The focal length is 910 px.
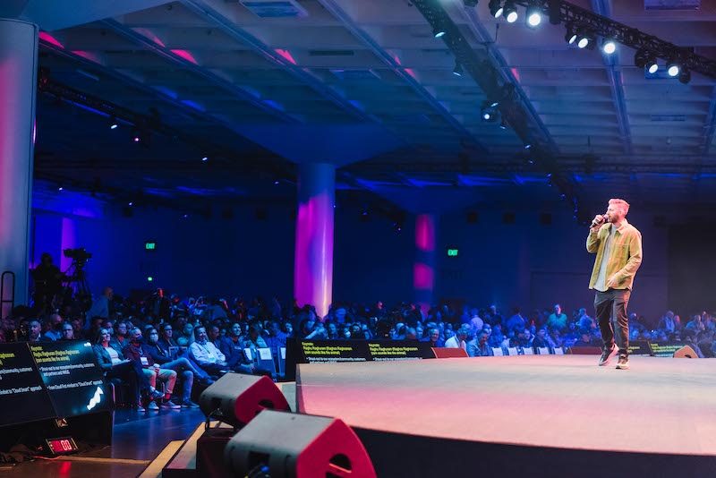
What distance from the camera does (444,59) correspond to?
16406mm

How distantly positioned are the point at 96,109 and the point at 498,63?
28.1ft

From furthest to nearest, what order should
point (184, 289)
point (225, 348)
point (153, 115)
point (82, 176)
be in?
point (184, 289) → point (82, 176) → point (153, 115) → point (225, 348)

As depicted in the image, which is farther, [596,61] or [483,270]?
[483,270]

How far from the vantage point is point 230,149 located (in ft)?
84.7

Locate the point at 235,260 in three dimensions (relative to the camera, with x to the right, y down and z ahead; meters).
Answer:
(-5.47, 0.94, 40.62)

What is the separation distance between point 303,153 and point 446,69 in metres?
7.62

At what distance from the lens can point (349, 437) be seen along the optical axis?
316 centimetres

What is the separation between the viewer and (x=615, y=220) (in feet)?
27.9

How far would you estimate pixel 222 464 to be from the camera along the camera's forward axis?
481cm

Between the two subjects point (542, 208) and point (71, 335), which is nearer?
point (71, 335)

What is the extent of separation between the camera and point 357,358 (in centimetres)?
1259

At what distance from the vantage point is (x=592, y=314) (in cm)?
3609

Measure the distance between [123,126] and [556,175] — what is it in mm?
11751

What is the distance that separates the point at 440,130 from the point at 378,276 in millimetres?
16115

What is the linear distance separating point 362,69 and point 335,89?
1.94m

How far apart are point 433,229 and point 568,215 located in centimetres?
582

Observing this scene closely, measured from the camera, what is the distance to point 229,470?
3.39 m

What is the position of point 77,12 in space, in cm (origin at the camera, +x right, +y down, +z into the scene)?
(-378, -306, 1223)

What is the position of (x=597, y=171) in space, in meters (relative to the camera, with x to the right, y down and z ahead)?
(6.55, -1.85, 24.83)

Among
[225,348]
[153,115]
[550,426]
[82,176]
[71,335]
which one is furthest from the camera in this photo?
[82,176]

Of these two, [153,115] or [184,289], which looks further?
[184,289]

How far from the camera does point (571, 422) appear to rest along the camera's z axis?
4.12 meters
